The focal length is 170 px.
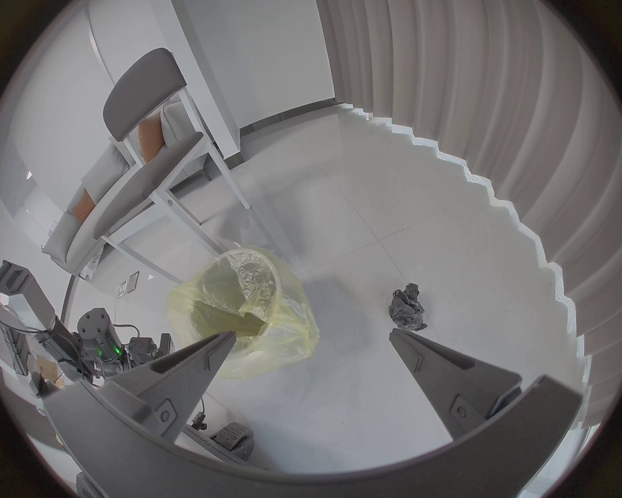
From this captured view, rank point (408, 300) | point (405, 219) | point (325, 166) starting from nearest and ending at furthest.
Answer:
point (408, 300)
point (405, 219)
point (325, 166)

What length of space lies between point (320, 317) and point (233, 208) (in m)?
0.722

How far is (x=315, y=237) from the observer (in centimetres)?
63.8

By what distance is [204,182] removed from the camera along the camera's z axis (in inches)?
45.24

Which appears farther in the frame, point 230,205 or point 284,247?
point 230,205

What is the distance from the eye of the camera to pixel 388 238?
57.0 centimetres

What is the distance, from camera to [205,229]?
82.6 cm

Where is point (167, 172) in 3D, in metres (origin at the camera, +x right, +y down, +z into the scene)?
(-0.342, -0.182, 0.301)

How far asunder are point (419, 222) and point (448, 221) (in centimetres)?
13.4

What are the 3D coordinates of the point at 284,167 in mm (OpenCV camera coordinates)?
(-163, -505, 970)

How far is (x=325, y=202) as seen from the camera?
2.387 feet

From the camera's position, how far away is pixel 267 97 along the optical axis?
1.299 meters

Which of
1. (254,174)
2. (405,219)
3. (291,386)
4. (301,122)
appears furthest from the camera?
(301,122)

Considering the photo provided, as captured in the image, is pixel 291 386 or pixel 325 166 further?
pixel 325 166

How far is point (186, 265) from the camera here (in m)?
0.719

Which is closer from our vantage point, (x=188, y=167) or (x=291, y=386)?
(x=291, y=386)

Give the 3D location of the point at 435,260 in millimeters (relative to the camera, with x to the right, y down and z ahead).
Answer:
(424, 38, 487)

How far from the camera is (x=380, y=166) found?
0.799 meters

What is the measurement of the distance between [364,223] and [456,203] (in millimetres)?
456

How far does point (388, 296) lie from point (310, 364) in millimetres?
301

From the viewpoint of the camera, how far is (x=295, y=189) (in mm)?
820

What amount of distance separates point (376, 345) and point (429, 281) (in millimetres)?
259

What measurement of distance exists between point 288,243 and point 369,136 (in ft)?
3.225
